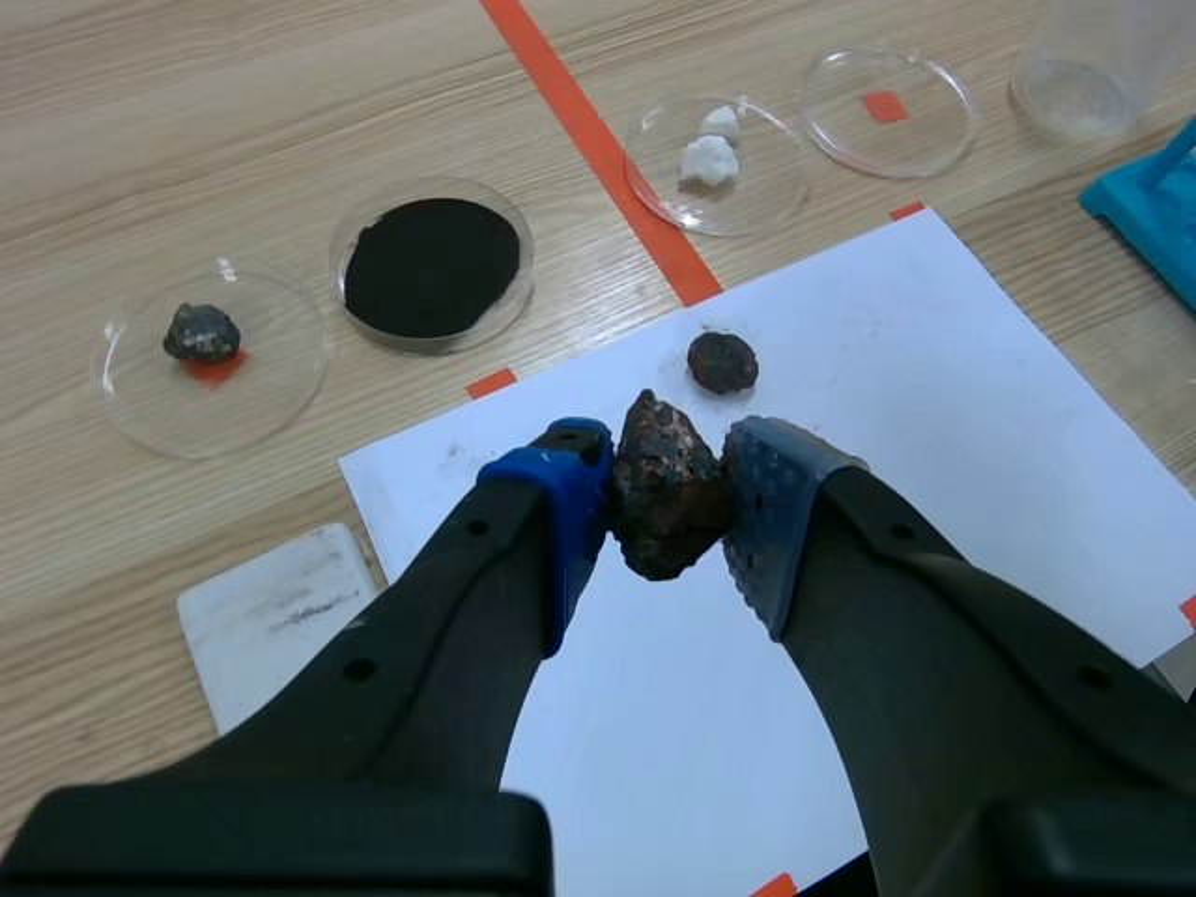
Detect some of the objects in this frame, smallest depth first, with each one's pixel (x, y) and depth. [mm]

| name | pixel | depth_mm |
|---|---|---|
| blue plastic object | [574, 484] | 118 |
| blue plastic object | [776, 469] | 120 |
| white paper sheet | [249, 628] | 243 |
| white paper sheet | [668, 746] | 244 |
| dark gray rock | [204, 333] | 285 |
| clear petri dish | [167, 406] | 289 |
| clear petri dish | [468, 279] | 317 |
| black powder | [425, 268] | 319 |
| white rock | [709, 159] | 340 |
| white rock | [724, 122] | 351 |
| clear petri dish | [772, 182] | 352 |
| clear plastic cup | [1088, 68] | 361 |
| clear petri dish | [1058, 96] | 369 |
| clear petri dish | [881, 111] | 375 |

